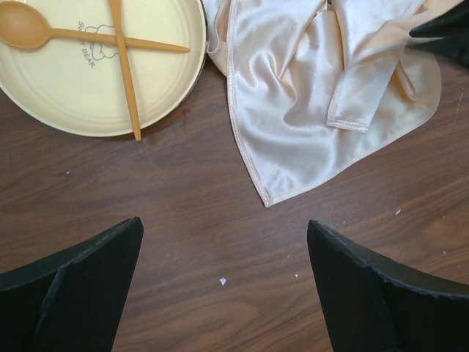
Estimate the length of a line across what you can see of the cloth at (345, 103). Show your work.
Real size ≈ 25.2 cm
Endpoints: (229, 103), (438, 103)
Apparent size = 438 - 229 = 209 px
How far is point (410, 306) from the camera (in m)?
0.061
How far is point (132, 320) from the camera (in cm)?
30.9
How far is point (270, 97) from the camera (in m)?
0.320
